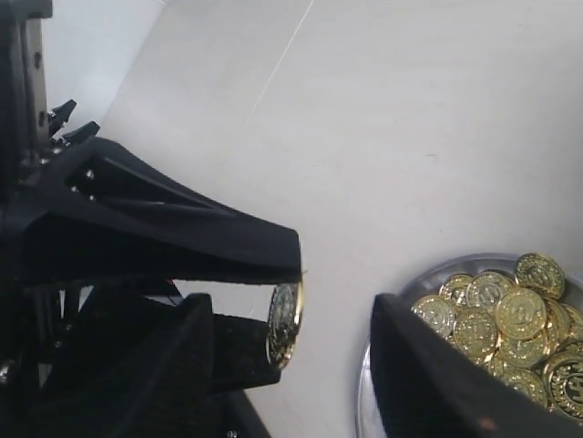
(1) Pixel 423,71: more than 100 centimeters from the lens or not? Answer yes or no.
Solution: No
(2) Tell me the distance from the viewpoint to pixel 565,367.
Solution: 27.5 centimeters
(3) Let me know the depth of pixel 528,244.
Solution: 33.7 centimeters
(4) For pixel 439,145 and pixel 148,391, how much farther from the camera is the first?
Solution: 37.3 centimeters
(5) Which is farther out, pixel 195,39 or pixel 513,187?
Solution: Pixel 195,39
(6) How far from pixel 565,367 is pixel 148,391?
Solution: 28.7 centimeters
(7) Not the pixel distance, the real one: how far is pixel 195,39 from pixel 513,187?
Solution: 115.3 centimeters
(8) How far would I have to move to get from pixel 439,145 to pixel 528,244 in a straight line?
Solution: 14.1 centimeters
